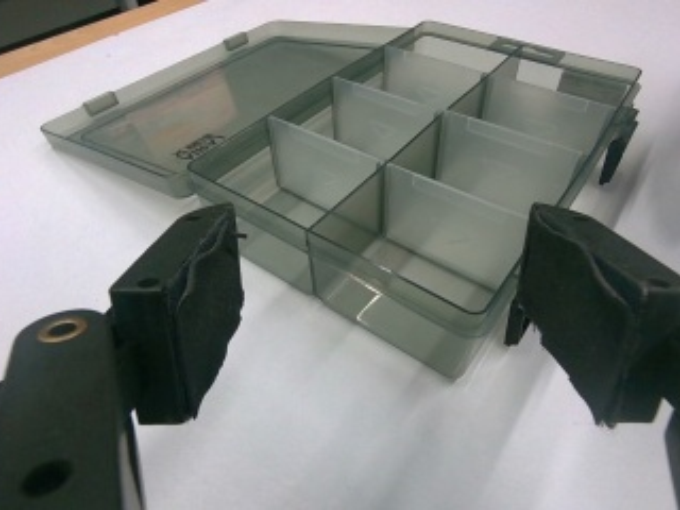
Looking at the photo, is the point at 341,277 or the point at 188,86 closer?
the point at 341,277

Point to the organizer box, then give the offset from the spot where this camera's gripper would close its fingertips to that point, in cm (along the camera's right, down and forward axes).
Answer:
[411, 202], offset (2.2, -1.7, 7.9)

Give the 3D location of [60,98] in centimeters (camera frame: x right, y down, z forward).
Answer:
(-19.0, -10.6, 31.6)

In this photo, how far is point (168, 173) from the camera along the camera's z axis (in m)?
0.227

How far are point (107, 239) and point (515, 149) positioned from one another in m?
0.191

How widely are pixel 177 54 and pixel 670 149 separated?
1.145 ft

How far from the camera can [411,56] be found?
0.256 metres

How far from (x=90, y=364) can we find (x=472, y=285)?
157 mm

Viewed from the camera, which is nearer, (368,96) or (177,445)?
(177,445)

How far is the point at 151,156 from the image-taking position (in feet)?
0.866

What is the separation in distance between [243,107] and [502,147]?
6.91 inches

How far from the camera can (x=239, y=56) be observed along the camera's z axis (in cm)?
35.7

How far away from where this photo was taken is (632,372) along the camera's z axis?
0.245ft

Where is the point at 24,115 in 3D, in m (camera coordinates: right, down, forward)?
(-0.205, -0.090, 0.302)

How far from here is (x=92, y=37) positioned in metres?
0.438

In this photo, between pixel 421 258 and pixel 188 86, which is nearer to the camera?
pixel 421 258

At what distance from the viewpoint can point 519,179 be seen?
0.677ft

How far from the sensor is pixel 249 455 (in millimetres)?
147
